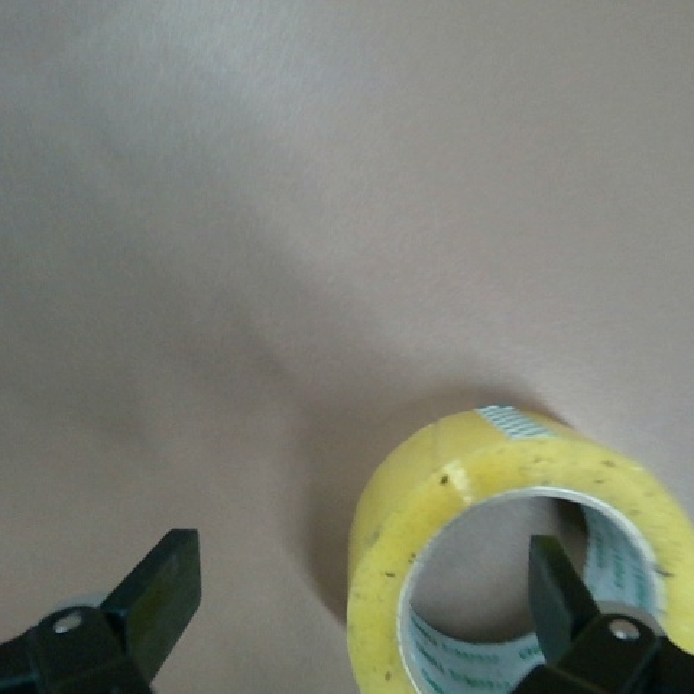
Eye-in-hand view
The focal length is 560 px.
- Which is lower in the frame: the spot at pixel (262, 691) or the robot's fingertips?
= the spot at pixel (262, 691)
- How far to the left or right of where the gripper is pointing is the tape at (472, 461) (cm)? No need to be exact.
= 3 to the right
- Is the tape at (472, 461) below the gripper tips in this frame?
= no
